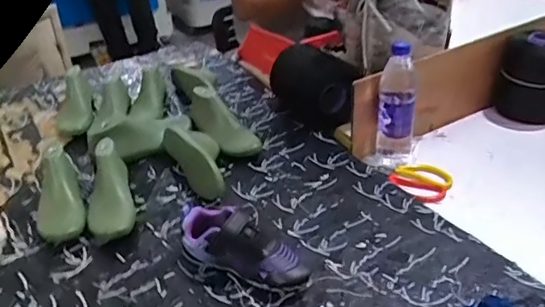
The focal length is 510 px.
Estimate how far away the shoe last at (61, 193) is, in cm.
81.5
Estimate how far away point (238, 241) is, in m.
0.653
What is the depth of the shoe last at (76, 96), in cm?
106.6
